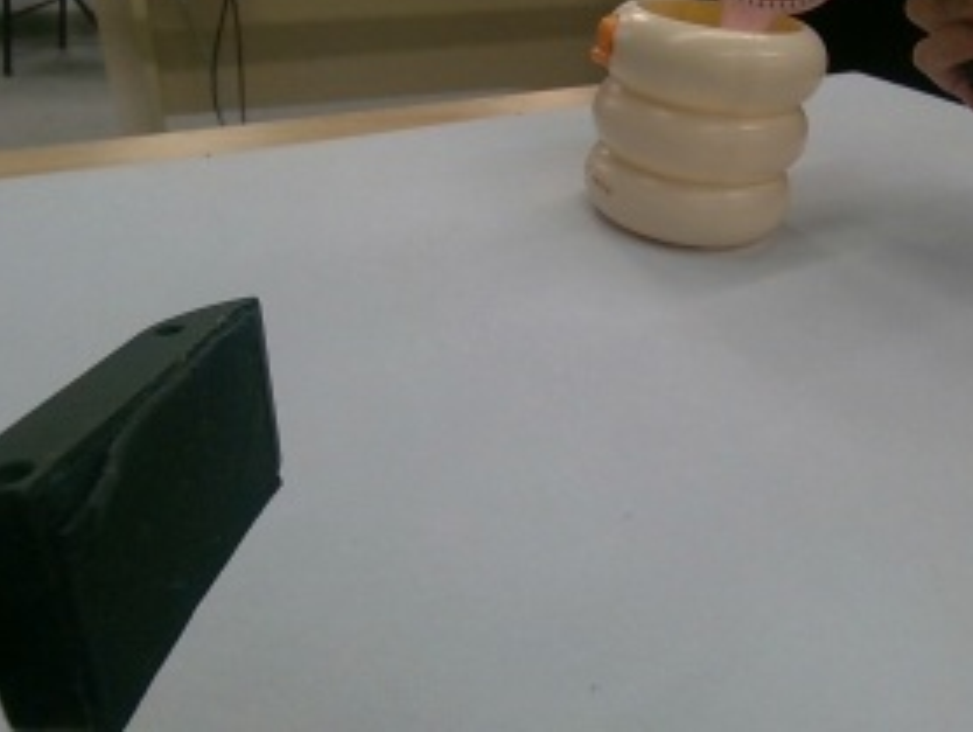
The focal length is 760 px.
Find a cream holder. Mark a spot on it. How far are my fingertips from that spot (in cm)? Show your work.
Where the fingertips would meet: at (634, 325), depth: about 11.2 cm
Cream holder: at (698, 106), depth: about 32.5 cm
Ahead = object depth - fingertip depth = 32.5 - 11.2 = 21.3 cm
Right of the fingertips: about 4.6 cm
Down from the fingertips: about -9.0 cm
Total distance = sqrt(ahead^2 + right^2 + down^2) = sqrt(21.3^2 + 4.6^2 + (-9.0)^2) = 23.6 cm
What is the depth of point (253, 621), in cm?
17.5
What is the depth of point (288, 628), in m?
0.174
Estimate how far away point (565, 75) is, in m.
1.903
